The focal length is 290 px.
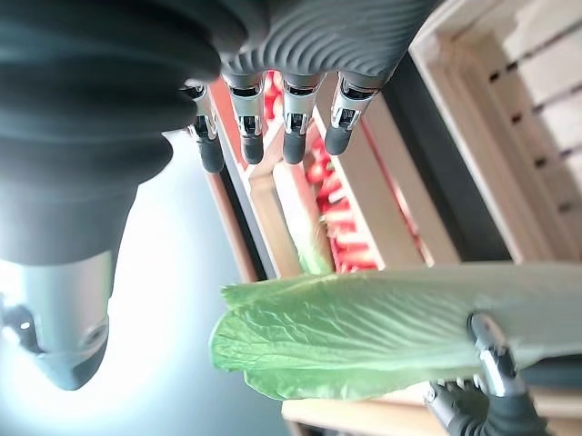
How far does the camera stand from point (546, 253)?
412mm

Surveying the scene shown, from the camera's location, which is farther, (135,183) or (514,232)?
(514,232)

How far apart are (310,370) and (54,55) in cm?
19.2

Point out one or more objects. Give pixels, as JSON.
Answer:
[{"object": "cabbage", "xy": [382, 331]}]

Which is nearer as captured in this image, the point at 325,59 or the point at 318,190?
the point at 325,59

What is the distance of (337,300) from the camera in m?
0.203

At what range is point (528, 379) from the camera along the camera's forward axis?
37.2cm

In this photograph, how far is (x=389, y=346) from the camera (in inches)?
7.88

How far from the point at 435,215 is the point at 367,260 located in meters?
0.147

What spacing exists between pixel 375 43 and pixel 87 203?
0.253 feet

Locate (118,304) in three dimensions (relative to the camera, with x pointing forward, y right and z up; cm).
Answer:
(92.9, -49.5, -23.4)

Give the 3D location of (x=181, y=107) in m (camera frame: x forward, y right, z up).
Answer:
(0.060, -0.019, 0.026)

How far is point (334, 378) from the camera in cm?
18.4

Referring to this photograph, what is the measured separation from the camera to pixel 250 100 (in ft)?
0.436

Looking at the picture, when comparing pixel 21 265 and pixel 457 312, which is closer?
pixel 21 265

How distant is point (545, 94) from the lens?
1.388ft

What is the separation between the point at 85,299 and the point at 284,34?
76mm

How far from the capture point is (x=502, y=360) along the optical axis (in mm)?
193
